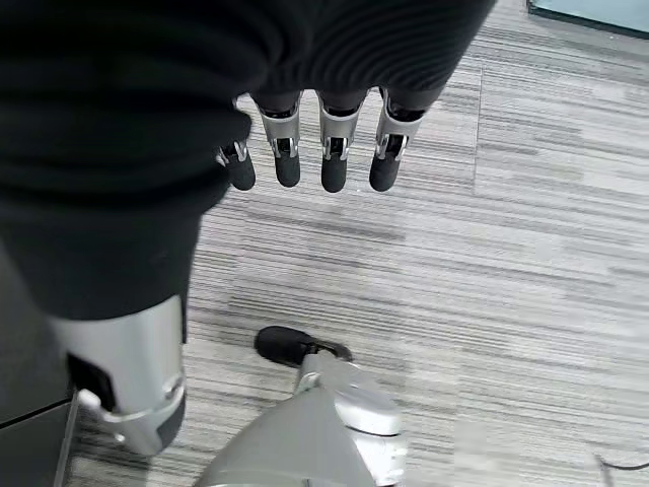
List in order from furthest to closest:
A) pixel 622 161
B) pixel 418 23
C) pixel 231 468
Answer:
pixel 622 161 > pixel 231 468 > pixel 418 23

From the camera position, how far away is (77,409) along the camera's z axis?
36.2cm

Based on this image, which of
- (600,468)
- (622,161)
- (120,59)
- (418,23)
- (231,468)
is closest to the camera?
(120,59)

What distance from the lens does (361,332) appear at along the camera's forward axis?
58.6 cm

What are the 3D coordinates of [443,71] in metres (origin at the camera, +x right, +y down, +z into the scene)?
(0.039, -0.055, 0.093)

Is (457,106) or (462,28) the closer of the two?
(462,28)

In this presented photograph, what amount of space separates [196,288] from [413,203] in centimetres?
45.0

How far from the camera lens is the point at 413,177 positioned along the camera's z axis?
635mm

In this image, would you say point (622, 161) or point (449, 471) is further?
point (622, 161)

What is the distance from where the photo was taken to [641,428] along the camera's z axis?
1.807ft

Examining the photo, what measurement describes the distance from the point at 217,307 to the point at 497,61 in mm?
771

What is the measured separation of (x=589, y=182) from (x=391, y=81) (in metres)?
0.76

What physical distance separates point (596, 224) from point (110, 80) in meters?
0.82

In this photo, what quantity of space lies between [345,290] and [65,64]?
0.57 meters

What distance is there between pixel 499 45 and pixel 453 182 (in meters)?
0.34

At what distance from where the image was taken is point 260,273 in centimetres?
60.8

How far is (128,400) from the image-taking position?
0.234 ft

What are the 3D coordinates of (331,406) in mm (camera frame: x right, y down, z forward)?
(17, 115, 252)

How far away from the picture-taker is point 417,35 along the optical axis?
7.2 centimetres

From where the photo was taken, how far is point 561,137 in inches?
25.49

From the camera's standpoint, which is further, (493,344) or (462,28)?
(493,344)

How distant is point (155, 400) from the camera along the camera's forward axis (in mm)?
77

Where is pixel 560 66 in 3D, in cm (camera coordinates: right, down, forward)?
(53.5, -41.2, 67.6)
